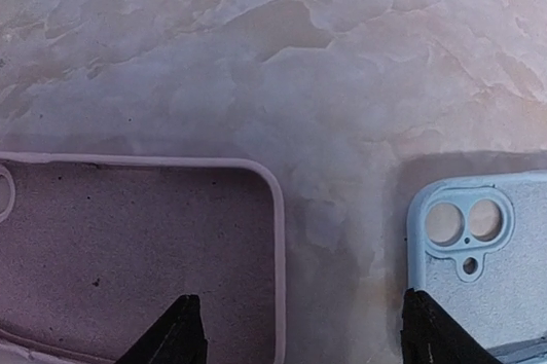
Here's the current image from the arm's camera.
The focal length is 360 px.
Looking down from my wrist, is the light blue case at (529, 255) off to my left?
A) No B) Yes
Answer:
A) No
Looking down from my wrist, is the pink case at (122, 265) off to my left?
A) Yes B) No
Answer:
A) Yes
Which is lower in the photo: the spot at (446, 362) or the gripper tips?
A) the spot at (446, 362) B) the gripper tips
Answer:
A) the spot at (446, 362)
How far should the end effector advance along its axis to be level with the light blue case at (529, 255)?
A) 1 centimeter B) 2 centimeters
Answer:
B) 2 centimeters
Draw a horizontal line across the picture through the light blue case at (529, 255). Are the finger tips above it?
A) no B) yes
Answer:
A) no
